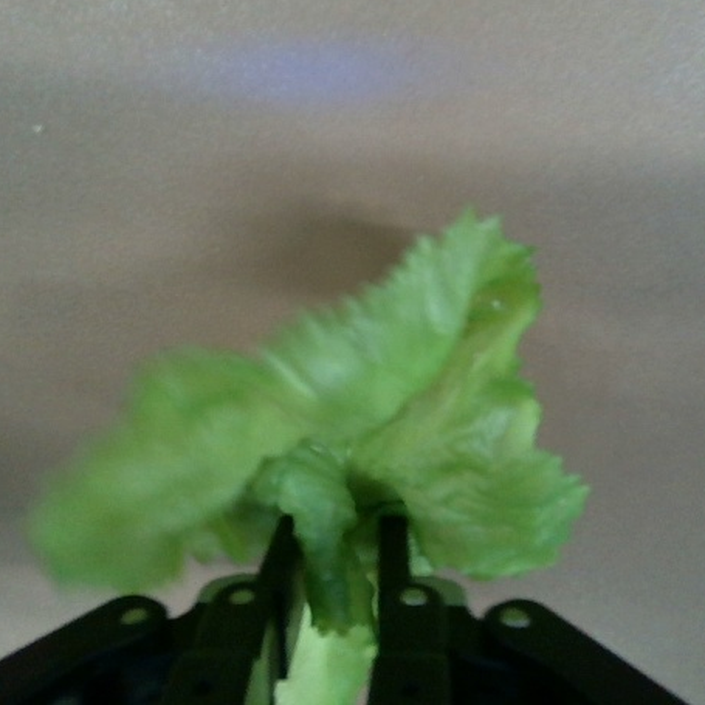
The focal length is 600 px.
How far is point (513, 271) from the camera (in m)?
0.122
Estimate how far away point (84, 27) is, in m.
0.112
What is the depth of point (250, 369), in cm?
12.3
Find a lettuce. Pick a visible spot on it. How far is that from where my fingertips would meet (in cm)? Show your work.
Where the fingertips would meet: pixel (345, 553), depth ≈ 16.4 cm
Lettuce: pixel (389, 398), depth ≈ 12.1 cm
Ahead = object depth − fingertip depth = 12.1 − 16.4 = -4.3 cm
Right of the fingertips ≈ 1.2 cm
Down from the fingertips ≈ -4.7 cm
Distance = √(ahead² + right² + down²) = √((-4.3)² + 1.2² + (-4.7)²) = 6.5 cm
